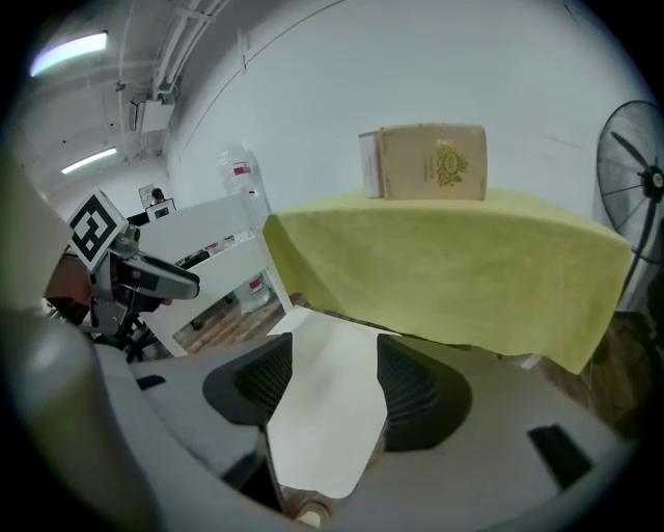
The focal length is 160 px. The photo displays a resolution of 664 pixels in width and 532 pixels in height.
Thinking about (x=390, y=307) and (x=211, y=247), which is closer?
(x=390, y=307)

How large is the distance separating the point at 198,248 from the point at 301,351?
0.367 m

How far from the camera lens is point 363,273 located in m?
0.362

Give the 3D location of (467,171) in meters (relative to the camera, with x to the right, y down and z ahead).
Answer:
(0.269, -0.181, 0.231)

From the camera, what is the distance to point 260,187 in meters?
1.347

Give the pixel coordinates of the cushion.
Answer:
[323,416]

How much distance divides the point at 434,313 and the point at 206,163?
292.7cm

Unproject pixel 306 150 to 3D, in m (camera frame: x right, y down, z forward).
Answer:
(-0.188, -0.790, 0.963)

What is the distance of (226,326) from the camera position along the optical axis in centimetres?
122.5

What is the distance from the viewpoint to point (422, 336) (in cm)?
35.2

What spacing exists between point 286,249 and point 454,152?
48.9cm

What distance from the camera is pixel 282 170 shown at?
3.759 ft

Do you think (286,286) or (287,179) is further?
(287,179)

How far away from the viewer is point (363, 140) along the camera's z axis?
0.343m

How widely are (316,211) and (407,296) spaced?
11.11 inches

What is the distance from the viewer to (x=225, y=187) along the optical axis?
120.8 centimetres

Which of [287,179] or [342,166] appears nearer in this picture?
[342,166]

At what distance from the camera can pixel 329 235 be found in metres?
0.363
